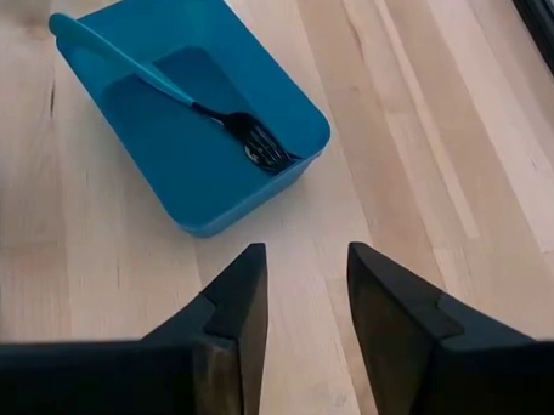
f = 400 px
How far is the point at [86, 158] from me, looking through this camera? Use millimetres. 317
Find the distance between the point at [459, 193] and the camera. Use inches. 13.5
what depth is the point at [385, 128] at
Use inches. 14.1
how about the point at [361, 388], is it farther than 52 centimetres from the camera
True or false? False
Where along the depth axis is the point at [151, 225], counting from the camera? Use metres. 0.305
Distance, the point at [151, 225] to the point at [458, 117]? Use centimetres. 29.3
